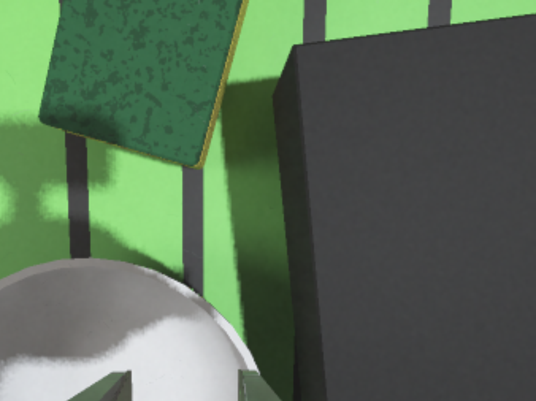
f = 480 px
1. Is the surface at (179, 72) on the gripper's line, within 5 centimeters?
no
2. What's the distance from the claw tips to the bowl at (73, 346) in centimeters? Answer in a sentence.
I estimate 11 centimeters.
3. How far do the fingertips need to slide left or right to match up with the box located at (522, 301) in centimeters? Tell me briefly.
Maybe 9 centimeters right.
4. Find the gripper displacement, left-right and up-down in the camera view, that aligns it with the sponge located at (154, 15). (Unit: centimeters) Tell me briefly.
Just 1 centimeter left and 11 centimeters up.
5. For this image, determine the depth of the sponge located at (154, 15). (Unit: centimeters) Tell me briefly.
Estimated at 16 centimeters.
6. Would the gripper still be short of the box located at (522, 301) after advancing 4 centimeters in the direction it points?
no
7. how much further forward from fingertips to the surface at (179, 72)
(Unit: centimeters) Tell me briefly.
Around 6 centimeters forward.
